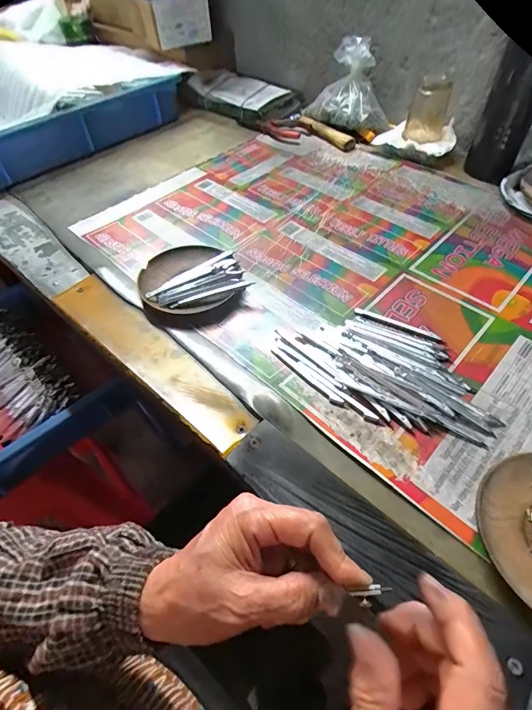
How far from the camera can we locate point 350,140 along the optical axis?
611mm

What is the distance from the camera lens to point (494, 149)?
1.720ft

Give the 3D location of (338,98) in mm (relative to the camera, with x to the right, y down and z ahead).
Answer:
(121, -427, 625)

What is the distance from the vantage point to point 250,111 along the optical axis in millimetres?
697

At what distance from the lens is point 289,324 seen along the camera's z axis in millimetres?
398

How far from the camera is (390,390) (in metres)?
0.329

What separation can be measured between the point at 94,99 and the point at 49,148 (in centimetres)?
10.8

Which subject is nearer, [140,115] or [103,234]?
[103,234]

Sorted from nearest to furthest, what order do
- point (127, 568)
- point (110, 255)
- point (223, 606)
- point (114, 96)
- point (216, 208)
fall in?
point (223, 606)
point (127, 568)
point (110, 255)
point (216, 208)
point (114, 96)

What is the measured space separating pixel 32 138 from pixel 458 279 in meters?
0.654

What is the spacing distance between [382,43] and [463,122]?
17.9cm

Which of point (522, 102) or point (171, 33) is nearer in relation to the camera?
point (522, 102)

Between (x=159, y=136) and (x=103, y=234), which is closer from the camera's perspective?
(x=103, y=234)

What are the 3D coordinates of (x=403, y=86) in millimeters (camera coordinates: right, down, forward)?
(220, -429, 599)

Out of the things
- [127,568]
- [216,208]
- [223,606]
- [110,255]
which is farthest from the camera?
[216,208]

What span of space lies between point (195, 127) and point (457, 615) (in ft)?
2.480

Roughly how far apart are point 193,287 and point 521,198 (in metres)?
0.465

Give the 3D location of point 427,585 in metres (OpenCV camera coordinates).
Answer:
(0.079, 0.113, 0.183)

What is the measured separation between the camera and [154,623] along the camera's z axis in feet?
0.654

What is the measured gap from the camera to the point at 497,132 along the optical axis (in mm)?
511

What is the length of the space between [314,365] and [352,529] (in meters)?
0.149

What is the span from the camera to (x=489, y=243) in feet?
1.533

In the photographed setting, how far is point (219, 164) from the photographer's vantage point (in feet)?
1.984
